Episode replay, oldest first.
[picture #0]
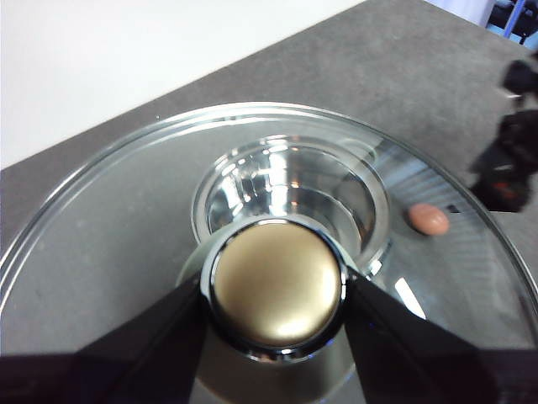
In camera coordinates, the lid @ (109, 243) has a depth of 586 mm.
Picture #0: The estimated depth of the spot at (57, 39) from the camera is 618 mm.
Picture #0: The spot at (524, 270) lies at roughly 163 mm from the camera.
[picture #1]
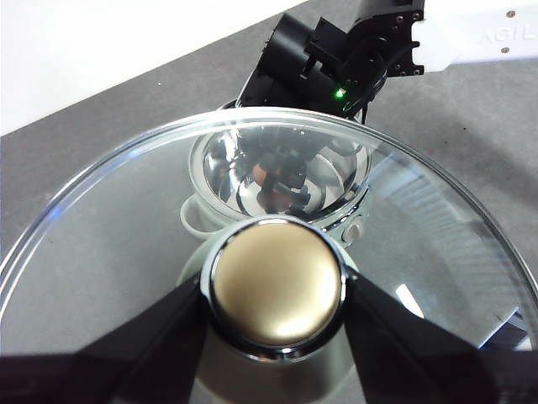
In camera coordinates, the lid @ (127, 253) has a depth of 570 mm.
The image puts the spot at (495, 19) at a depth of 268 mm.
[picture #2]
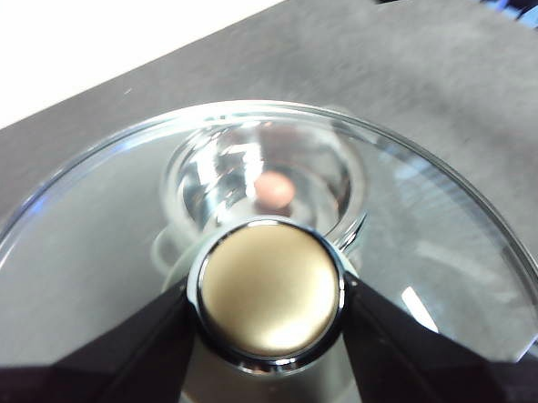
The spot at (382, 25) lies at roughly 890 mm from the camera.
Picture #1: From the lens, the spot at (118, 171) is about 177 mm away.
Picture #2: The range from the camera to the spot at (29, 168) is 671 mm.
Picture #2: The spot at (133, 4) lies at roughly 746 mm from the camera.
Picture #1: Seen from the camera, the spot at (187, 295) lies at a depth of 106 mm.
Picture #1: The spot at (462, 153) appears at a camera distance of 657 mm.
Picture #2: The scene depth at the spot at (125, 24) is 761 mm.
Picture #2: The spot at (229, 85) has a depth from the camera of 785 mm.
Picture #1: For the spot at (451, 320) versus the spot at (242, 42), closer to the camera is the spot at (451, 320).
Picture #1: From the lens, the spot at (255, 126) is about 211 mm away.
